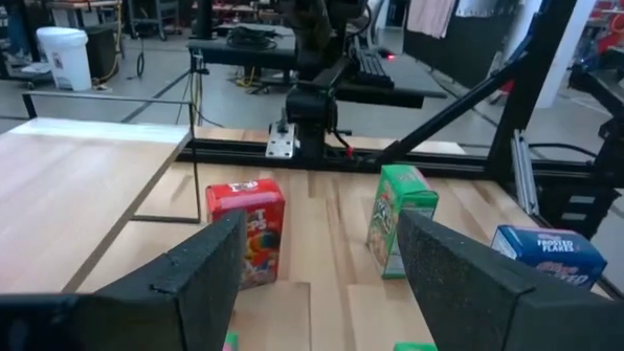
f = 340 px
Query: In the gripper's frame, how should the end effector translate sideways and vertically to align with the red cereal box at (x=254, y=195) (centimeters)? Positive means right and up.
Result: (-4.7, -8.5)
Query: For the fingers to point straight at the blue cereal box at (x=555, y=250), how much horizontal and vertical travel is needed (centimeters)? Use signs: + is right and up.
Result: (+21.2, -10.9)
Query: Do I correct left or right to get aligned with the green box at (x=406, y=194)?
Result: right
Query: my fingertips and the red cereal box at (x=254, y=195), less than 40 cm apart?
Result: yes
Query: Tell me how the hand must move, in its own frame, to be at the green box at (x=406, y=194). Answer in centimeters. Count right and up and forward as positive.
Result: (+11.1, -9.6, +23.1)
